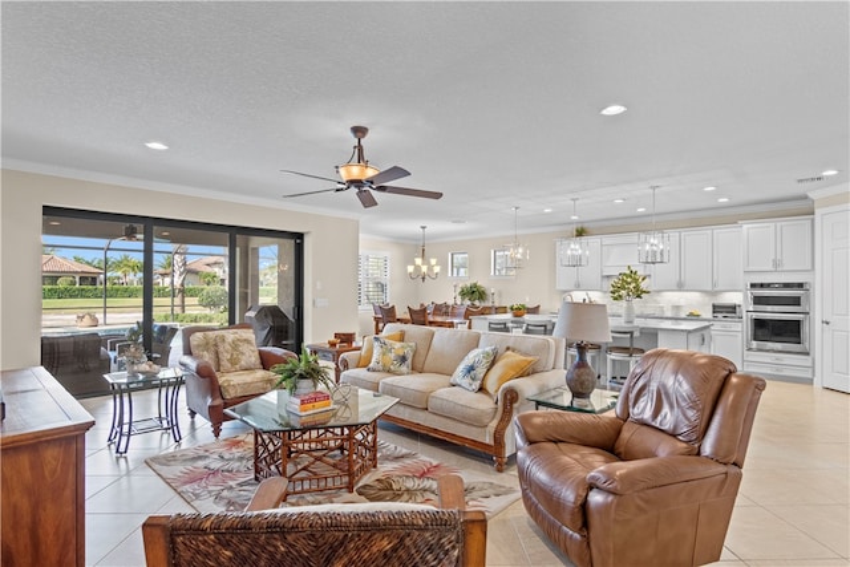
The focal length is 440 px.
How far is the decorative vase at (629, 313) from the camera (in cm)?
559.6
